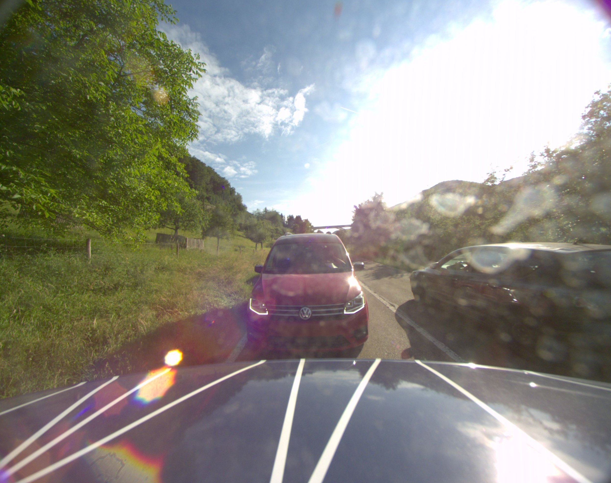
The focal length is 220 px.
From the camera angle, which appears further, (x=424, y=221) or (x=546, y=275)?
(x=424, y=221)

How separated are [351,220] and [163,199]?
27.1m

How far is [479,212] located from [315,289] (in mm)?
19610

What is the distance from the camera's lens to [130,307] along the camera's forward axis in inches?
183

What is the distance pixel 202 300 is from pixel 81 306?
242 cm

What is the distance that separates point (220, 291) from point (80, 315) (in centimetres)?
355

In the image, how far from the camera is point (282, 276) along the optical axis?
464 cm

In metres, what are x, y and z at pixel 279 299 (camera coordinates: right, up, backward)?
(-0.35, -0.80, -3.02)

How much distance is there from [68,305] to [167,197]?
20.3 feet

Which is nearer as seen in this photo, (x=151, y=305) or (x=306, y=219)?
(x=151, y=305)

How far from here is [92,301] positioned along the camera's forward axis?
16.3 feet

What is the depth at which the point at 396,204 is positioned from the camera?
32.2 m

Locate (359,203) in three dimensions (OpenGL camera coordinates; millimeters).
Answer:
(7947, 5472, -33160)

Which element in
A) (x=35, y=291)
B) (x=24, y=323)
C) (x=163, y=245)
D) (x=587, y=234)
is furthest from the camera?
(x=163, y=245)

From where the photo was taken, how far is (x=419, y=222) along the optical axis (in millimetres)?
16188

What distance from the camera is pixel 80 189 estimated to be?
265 inches

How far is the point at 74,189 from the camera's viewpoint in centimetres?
655

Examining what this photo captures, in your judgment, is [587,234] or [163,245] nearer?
[587,234]

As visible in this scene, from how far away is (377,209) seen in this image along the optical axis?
32064 millimetres

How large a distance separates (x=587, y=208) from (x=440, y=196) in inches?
688

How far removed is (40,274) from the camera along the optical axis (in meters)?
4.75

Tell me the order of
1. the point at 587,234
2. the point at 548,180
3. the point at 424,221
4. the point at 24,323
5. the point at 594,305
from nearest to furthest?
1. the point at 594,305
2. the point at 24,323
3. the point at 587,234
4. the point at 548,180
5. the point at 424,221

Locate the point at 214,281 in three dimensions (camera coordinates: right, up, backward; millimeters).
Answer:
(-3530, -1541, -8559)
